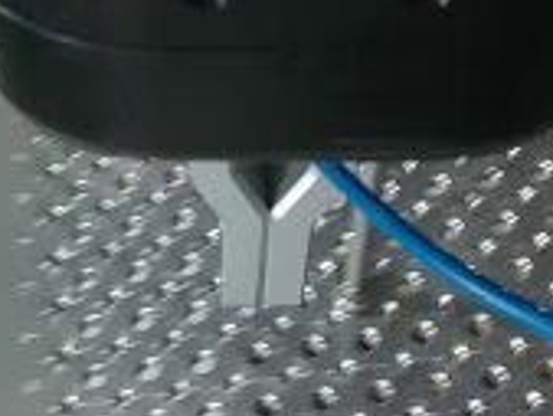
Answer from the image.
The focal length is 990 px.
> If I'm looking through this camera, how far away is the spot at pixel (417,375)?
35.6 centimeters
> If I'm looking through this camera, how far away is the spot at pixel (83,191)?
39.6 centimeters
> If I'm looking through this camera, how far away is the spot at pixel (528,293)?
37.1 centimeters
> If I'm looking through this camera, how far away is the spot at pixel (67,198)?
39.1 centimeters
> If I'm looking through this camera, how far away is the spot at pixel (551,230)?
38.3 centimeters
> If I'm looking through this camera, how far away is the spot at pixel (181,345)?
36.1 centimeters
